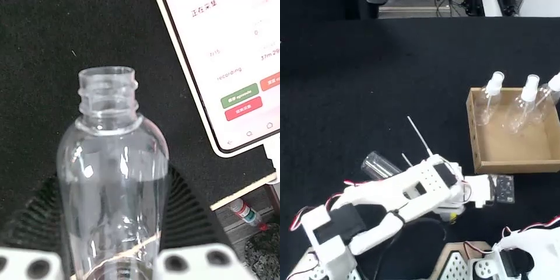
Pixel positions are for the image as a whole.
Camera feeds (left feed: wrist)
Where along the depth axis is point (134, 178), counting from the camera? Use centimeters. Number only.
10.5
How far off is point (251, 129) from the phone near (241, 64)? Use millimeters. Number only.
44
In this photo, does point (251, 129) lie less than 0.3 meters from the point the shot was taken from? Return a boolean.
true
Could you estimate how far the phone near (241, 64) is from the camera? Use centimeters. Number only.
16.3
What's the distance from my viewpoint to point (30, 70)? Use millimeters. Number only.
158
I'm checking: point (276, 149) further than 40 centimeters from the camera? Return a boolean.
false
